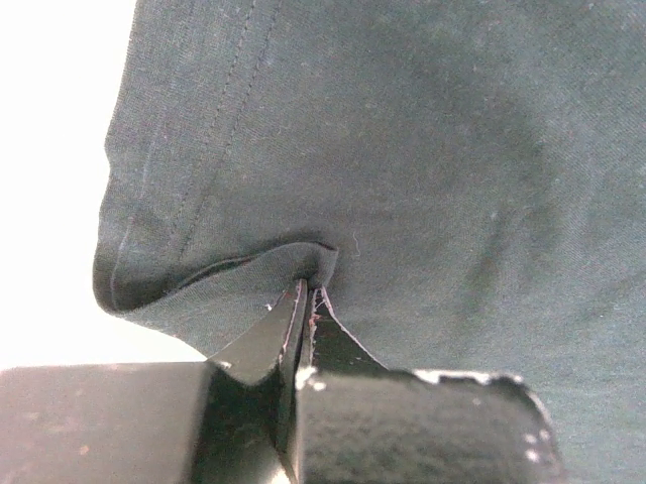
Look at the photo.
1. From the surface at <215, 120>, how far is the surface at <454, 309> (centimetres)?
11.0
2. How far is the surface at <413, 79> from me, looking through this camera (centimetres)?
10.9
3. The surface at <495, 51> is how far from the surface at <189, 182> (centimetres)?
9.4
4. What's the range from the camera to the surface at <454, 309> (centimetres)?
15.5
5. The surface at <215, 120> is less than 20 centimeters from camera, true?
yes
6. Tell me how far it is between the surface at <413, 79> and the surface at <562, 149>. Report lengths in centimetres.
5.1
